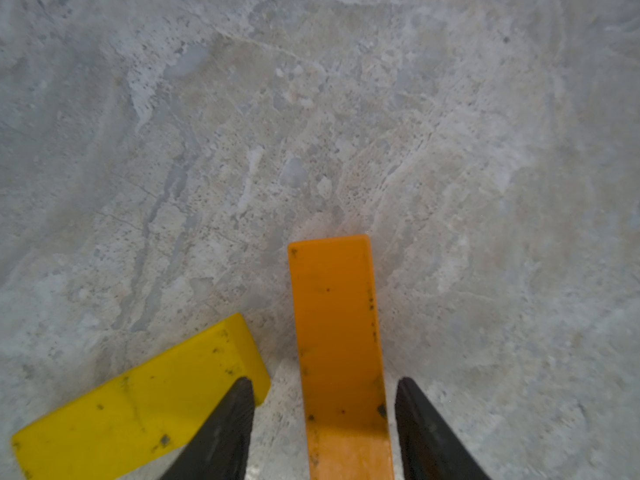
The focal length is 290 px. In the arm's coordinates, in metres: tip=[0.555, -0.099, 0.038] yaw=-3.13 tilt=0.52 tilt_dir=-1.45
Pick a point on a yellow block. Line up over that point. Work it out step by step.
Yellow block: pixel (144, 413)
Spot straight below the gripper: (327, 383)
Gap right in the picture ≈ -0.064 m
Gap up in the picture ≈ -0.010 m
Picture right, in the arm's axes = (cos(yaw), sin(yaw)) = (cos(-3.13), sin(-3.13)) = (-1.000, -0.012)
Picture up, in the arm's axes = (-sin(yaw), cos(yaw)) = (0.012, -1.000)
Move = gap right × picture right + gap up × picture up = -0.064 × (-1.000, -0.012) + (-0.010) × (0.012, -1.000) = (0.064, 0.011) m
Target = tip + move = (0.555, -0.099) + (0.064, 0.011) = (0.619, -0.088) m
Distance to move = √(0.064² + 0.011²) = 0.065 m
Lined up before the move (within 0.02 m)? 0.065 ≥ 0.02, so no
